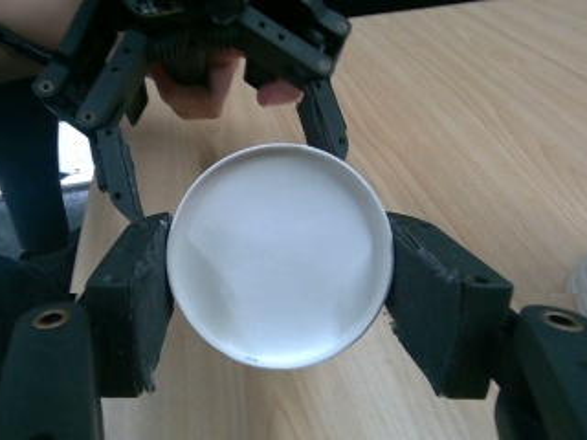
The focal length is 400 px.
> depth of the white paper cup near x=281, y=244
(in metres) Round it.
0.09 m
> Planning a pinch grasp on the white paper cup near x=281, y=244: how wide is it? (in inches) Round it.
2 in
